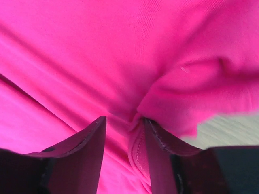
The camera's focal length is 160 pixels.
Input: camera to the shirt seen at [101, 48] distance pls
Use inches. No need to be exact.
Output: It's 5 in away.
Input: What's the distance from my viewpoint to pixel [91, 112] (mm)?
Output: 165 mm from the camera.
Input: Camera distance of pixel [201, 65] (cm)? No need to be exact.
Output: That's 11 cm.
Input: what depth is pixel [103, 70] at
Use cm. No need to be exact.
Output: 14 cm.
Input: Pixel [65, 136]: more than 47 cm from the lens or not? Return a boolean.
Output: False
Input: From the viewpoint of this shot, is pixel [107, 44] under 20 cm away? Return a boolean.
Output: True
